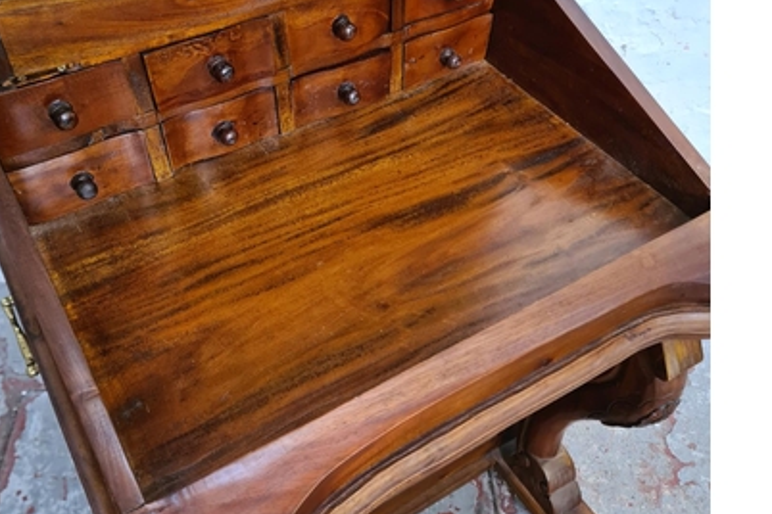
what depth is the small wooden drawer at (60, 112) at
Answer: 86.1 cm.
Need to know how long the brass hinge is before moving on.
Answer: 6.1 cm.
Distance of the bank of small drawers from the lens?
Answer: 93.1 cm.
